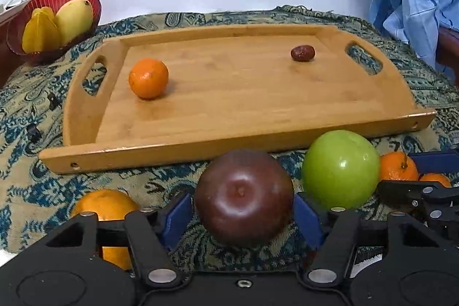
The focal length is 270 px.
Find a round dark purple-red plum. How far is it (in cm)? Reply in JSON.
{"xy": [244, 195], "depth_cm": 13.8}
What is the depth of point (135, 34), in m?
0.371
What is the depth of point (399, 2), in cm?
64.4
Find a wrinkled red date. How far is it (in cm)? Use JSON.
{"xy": [302, 53], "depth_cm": 33.3}
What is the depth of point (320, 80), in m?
0.308
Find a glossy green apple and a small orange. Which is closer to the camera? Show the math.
Glossy green apple: at (341, 169), depth ≈ 16.7 cm
Small orange: at (149, 78), depth ≈ 25.0 cm
Depths: 16.7 < 25.0
Answer: glossy green apple
